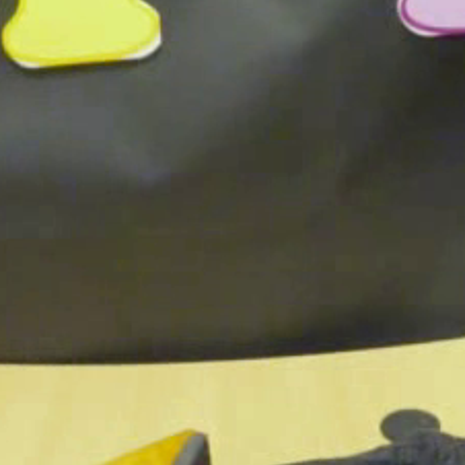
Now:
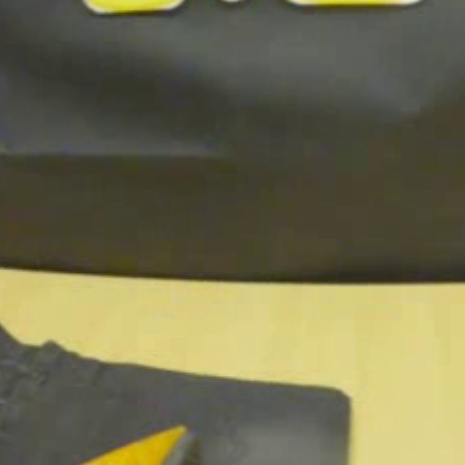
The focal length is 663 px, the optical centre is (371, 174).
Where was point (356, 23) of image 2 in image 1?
[94, 82]
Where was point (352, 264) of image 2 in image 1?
[130, 347]
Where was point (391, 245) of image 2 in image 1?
[166, 325]
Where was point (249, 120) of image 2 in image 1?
out of view
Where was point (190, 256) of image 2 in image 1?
out of view
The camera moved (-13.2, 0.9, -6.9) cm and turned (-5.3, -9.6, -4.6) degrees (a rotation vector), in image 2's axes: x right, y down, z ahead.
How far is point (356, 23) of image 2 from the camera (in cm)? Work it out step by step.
In image 1: (94, 82)
Lens distortion: too large to triangulate
Depth by eye ≈ 63.0 cm
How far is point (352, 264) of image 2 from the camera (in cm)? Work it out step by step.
In image 1: (130, 347)
Lens distortion: too large to triangulate
Depth by eye ≈ 76.0 cm
